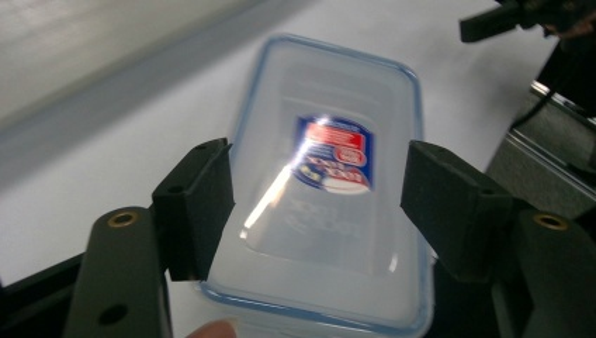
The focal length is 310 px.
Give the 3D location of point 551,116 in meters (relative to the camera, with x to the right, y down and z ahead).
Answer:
(1.094, -0.224, 1.293)

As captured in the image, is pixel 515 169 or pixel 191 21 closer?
pixel 191 21

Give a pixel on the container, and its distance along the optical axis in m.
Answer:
(331, 175), 0.258 m

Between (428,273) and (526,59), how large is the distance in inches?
13.71

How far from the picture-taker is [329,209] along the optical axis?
24.3 cm

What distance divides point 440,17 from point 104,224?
46.8 cm

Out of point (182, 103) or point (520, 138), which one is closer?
point (182, 103)

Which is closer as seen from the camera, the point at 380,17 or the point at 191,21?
the point at 191,21

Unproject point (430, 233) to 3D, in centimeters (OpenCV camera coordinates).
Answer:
(4.1, 2.0, 9.3)

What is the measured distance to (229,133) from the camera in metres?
0.264

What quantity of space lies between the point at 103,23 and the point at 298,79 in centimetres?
19.7

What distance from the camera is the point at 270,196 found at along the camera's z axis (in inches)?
9.48

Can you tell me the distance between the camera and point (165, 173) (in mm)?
235

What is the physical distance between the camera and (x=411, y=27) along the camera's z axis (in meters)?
0.382

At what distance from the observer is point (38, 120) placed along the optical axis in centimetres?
23.8

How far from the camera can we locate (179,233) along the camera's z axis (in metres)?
0.077

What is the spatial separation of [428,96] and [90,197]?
32.4 centimetres

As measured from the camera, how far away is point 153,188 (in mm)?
228
